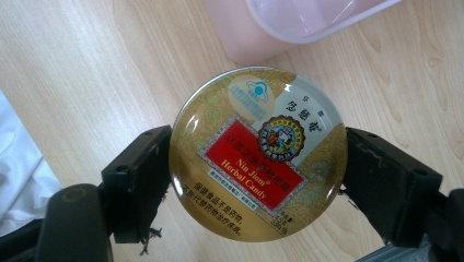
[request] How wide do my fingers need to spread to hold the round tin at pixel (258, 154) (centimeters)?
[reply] My estimate is 6.5 cm.
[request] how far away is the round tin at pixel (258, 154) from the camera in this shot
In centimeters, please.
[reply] Roughly 8.4 cm.
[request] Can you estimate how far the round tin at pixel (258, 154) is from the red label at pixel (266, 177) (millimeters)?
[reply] I get 9 mm.
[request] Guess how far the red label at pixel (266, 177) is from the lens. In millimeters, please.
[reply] Estimated at 86 mm.
